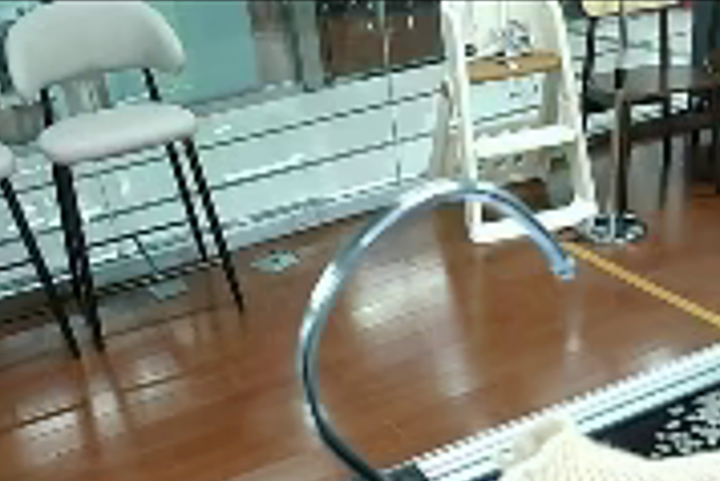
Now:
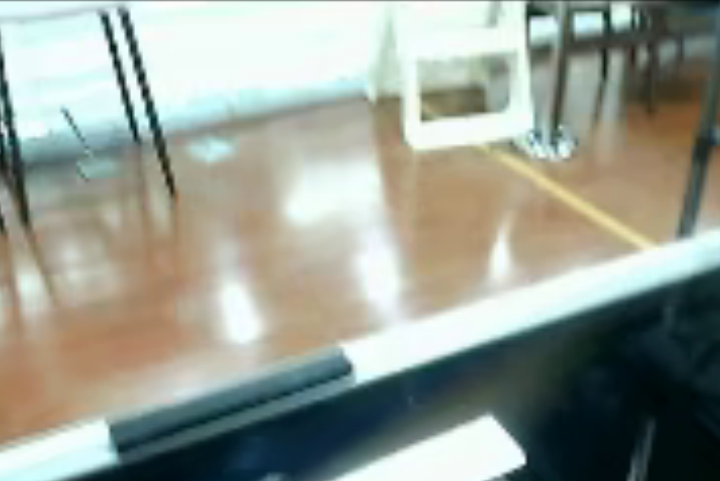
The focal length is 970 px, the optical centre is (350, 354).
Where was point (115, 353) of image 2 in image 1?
[189, 472]
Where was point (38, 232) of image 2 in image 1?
[111, 355]
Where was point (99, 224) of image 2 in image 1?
[171, 343]
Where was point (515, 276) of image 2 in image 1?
[592, 366]
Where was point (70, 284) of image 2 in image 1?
[144, 404]
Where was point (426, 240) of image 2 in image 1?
[498, 337]
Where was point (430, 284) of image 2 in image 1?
[504, 381]
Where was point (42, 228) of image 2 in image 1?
[115, 351]
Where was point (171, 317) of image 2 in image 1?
[244, 431]
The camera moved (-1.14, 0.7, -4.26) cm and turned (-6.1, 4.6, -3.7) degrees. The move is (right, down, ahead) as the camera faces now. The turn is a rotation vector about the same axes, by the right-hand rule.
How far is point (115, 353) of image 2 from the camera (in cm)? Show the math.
In image 1: (189, 472)
Lens distortion: small
Corrected for the turn = (189, 472) rotated by (6.1, -4.6, 3.7) degrees = (105, 356)
Parallax in x = 105 − 115 = -10 px
Pixels from centre = 105 − 350 = -245 px
Depth = (focal length × move right − pixels from centre × move ahead) ÷ parallax = (970 × (-1.14) − (-245) × (-4.26)) ÷ (-10) = (-1105.8 − 1043.7) ÷ (-10) = -2149.5 ÷ (-10) = 214.9 cm
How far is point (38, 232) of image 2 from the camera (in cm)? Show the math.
In image 1: (111, 355)
Lens distortion: small
Corrected for the turn = (111, 355) rotated by (6.1, -4.6, 3.7) degrees = (29, 232)
Parallax in x = 29 − 38 = -9 px, too small to triangulate
Estimated depth ≈ 267.0 cm
